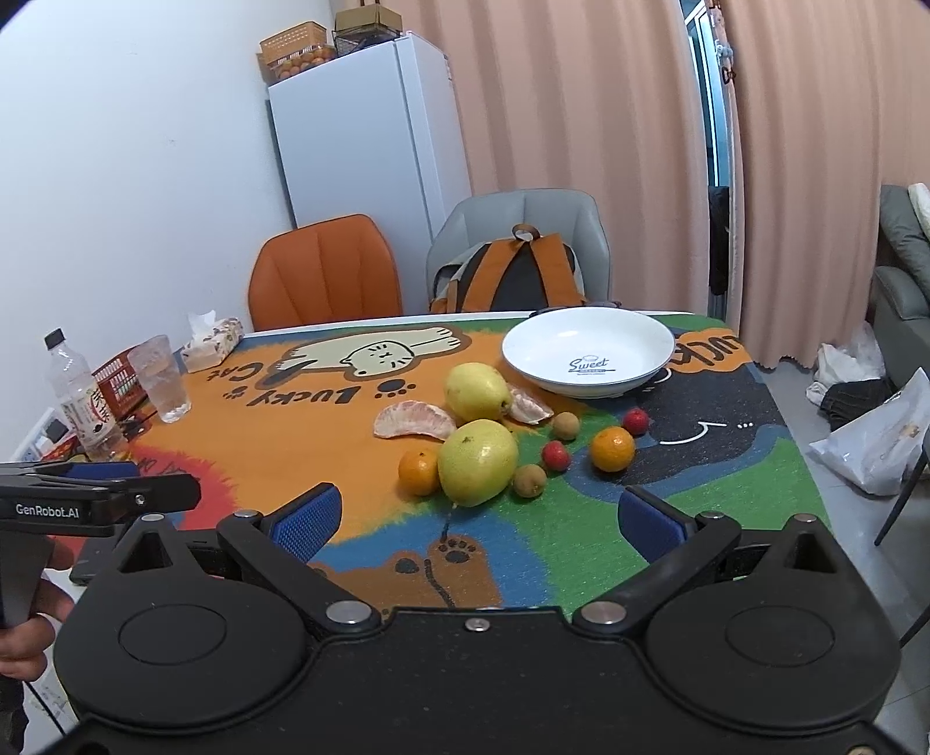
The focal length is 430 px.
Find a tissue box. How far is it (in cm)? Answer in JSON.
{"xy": [201, 352], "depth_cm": 71.2}
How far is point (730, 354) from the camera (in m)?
0.493
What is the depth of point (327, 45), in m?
1.034
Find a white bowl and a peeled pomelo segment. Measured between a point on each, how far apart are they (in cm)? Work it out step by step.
White bowl: at (579, 352), depth ≈ 53.9 cm
Peeled pomelo segment: at (408, 417), depth ≈ 45.4 cm
Gap across the image ≈ 21.6 cm
Depth gap = 53.9 − 45.4 = 8.5 cm
Total distance = √(gap across the image² + depth gap²) = √(21.6² + 8.5²) = 23.2 cm
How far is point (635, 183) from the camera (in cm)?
145.4
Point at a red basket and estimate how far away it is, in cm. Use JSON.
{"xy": [117, 381], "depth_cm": 59.4}
